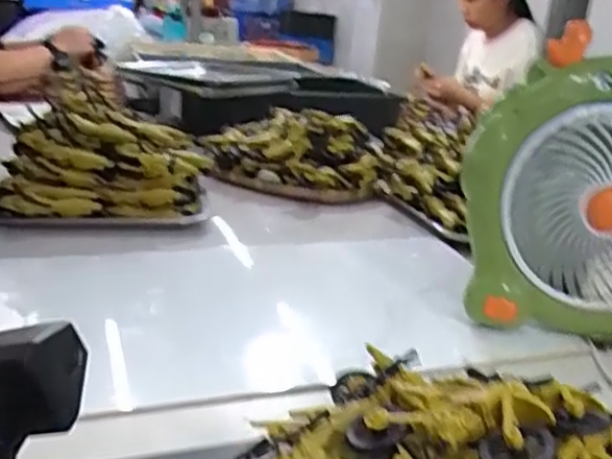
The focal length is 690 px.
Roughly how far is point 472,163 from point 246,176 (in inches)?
19.34

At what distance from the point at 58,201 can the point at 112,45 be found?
0.978 m

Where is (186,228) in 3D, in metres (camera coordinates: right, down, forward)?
(-0.143, -0.001, 0.843)

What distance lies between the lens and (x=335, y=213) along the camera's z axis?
973 millimetres

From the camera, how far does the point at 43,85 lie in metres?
1.516

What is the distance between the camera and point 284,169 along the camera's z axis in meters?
1.018

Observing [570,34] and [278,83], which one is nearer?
[570,34]

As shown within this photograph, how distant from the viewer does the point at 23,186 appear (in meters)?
0.783

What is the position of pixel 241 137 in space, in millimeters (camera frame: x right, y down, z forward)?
(-99, -142, 1080)

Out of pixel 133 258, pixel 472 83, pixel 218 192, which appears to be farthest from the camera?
pixel 472 83

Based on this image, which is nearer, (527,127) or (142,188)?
(527,127)

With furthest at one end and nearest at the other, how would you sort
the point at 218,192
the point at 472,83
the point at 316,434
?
the point at 472,83 → the point at 218,192 → the point at 316,434

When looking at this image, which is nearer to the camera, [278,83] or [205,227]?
[205,227]

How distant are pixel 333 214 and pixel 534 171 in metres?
0.387

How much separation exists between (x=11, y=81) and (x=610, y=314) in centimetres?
125.7

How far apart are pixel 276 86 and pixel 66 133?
0.601 m

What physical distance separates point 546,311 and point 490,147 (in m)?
0.164

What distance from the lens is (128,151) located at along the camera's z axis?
81.1 cm

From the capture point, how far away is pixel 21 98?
1475 millimetres

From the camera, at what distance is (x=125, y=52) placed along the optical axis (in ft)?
5.259

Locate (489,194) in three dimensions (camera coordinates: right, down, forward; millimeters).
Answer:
(169, -32, 629)

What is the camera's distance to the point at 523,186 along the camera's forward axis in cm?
62.4

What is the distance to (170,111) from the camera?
147.3 cm
